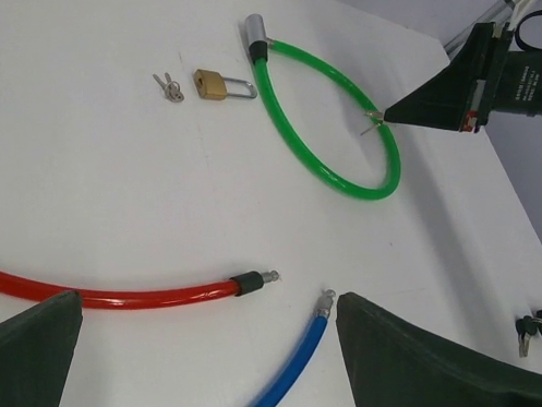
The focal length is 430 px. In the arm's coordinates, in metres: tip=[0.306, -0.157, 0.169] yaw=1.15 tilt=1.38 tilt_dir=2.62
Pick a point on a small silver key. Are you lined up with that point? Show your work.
Small silver key: at (172, 90)
Spot straight below the gripper: (94, 377)
Offset right in the picture ≈ 0.035 m
Offset up in the picture ≈ 0.267 m
Picture right, in the arm's axes = (cos(yaw), sin(yaw)) = (cos(1.15), sin(1.15)) = (0.408, 0.913)
Picture up, in the arm's axes = (-sin(yaw), cos(yaw)) = (-0.913, 0.408)
Move = offset right × picture right + offset up × picture up = 0.035 × (0.408, 0.913) + 0.267 × (-0.913, 0.408) = (-0.229, 0.141) m
Target = tip + move = (0.306, -0.157) + (-0.229, 0.141) = (0.077, -0.016) m
Distance to move = √((-0.229)² + 0.141²) = 0.269 m
Lined up (within 0.02 m)? 0.269 ≥ 0.02, so no
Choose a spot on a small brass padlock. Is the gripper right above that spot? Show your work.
Small brass padlock: at (211, 85)
Spot straight below the gripper: (94, 377)
Offset right in the picture ≈ 0.071 m
Offset up in the picture ≈ 0.282 m
Picture right, in the arm's axes = (cos(yaw), sin(yaw)) = (cos(1.15), sin(1.15)) = (0.408, 0.913)
Picture up, in the arm's axes = (-sin(yaw), cos(yaw)) = (-0.913, 0.408)
Move = offset right × picture right + offset up × picture up = 0.071 × (0.408, 0.913) + 0.282 × (-0.913, 0.408) = (-0.228, 0.180) m
Target = tip + move = (0.306, -0.157) + (-0.228, 0.180) = (0.078, 0.023) m
Distance to move = √((-0.228)² + 0.180²) = 0.290 m
Lined up (within 0.02 m)? 0.290 ≥ 0.02, so no
